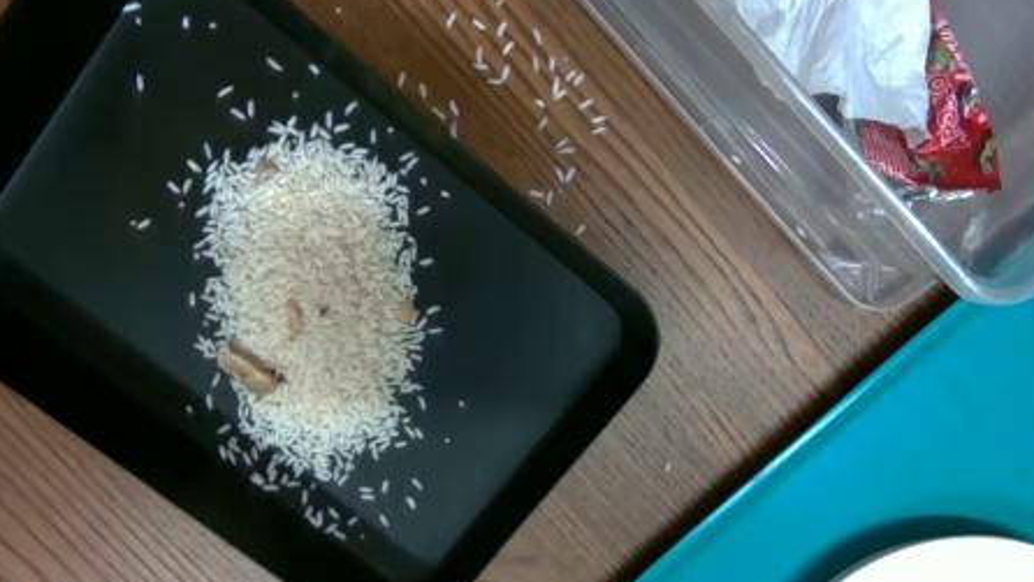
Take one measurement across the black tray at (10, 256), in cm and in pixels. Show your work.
Real size ≈ 20.6 cm
Edge pixels: (130, 469), (395, 94)
Size in the image = √((395 - 130)² + (469 - 94)²) = 459 px
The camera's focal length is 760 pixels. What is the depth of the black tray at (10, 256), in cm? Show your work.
Depth = focal length · real size / size in the image = 760 · 20.6 / 459 = 34.1 cm
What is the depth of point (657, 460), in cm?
35.2
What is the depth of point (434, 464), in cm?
34.8
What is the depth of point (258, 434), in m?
0.34
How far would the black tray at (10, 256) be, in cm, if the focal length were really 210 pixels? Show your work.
Depth = focal length · real size / size in the image = 210 · 20.6 / 459 = 9.4 cm
